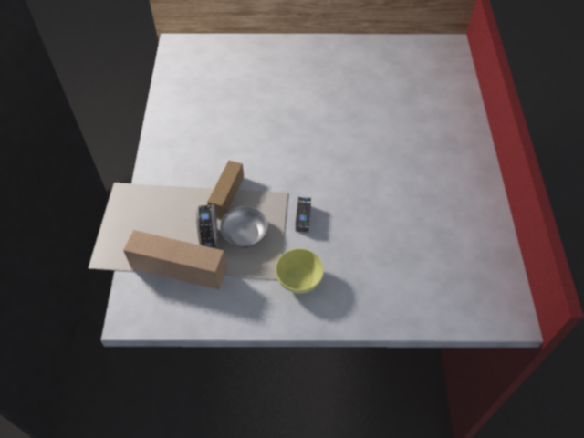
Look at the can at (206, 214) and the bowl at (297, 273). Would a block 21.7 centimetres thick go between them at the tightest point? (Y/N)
N

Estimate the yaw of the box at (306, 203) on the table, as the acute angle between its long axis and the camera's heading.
~6°

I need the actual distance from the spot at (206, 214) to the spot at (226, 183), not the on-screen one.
~11.6 centimetres

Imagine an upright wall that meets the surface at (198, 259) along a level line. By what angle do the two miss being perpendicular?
~0°

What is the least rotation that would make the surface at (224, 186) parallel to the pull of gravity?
~89°

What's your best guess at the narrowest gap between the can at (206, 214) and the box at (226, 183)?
~0.9 centimetres

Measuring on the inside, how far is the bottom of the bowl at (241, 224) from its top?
~2.6 centimetres

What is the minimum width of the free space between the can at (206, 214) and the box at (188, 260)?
~1.4 centimetres

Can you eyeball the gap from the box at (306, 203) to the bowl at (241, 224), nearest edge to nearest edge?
~5.5 centimetres

